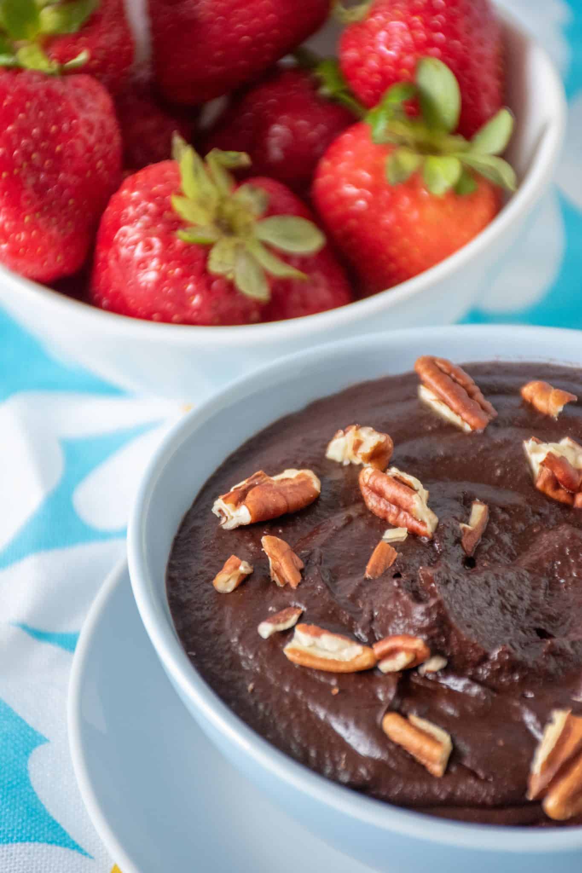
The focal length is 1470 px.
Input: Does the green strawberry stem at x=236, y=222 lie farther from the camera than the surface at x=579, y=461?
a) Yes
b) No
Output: a) Yes
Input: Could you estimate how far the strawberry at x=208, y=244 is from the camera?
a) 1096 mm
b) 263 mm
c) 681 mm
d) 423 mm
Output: b) 263 mm
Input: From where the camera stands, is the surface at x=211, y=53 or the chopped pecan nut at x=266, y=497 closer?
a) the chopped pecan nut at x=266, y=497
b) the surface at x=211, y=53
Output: a) the chopped pecan nut at x=266, y=497
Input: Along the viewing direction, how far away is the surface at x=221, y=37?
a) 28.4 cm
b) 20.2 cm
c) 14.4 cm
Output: a) 28.4 cm
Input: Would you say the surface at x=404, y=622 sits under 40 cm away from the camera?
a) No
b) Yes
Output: b) Yes
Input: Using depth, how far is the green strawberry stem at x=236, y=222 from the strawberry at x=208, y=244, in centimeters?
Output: 0.7 cm.
